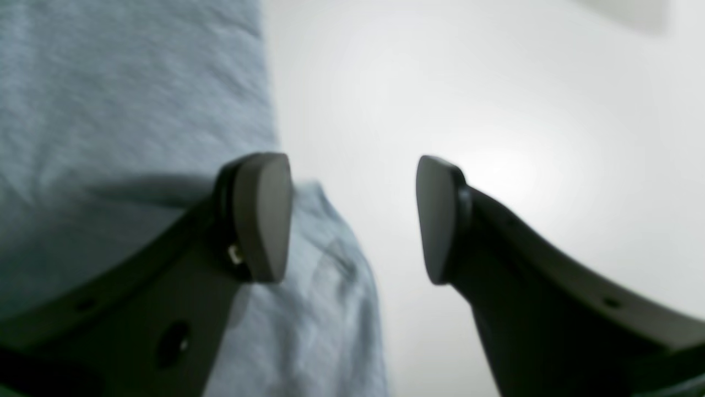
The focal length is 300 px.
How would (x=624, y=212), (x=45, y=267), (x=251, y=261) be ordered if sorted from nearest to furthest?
(x=251, y=261), (x=45, y=267), (x=624, y=212)

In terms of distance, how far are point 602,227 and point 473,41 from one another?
0.17m

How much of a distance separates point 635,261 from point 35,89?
16.21 inches

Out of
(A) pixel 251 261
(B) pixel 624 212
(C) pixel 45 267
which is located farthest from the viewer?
(B) pixel 624 212

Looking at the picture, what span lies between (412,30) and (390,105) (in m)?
0.06

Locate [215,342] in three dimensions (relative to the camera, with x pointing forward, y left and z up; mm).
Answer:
(82, 38, -39)

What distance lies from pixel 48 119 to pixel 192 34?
0.09 m

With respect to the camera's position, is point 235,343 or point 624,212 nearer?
point 235,343

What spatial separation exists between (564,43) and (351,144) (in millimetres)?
186

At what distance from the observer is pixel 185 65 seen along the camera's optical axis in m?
0.18

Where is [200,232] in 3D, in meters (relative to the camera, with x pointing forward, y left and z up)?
(0.076, 0.039, -0.009)

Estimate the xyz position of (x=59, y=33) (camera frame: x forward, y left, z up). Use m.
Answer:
(0.166, 0.166, 0.093)

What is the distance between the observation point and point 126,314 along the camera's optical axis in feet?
0.18

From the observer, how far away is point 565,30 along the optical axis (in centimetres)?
22.9

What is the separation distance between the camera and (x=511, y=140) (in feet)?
0.70

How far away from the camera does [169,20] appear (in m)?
0.18

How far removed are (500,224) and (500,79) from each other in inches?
7.15

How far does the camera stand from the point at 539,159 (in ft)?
0.71

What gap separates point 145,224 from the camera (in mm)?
168

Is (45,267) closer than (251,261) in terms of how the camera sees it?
No

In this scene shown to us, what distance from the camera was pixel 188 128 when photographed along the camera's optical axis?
17.5 centimetres

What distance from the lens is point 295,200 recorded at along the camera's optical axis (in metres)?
0.18

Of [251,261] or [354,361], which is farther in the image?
[354,361]
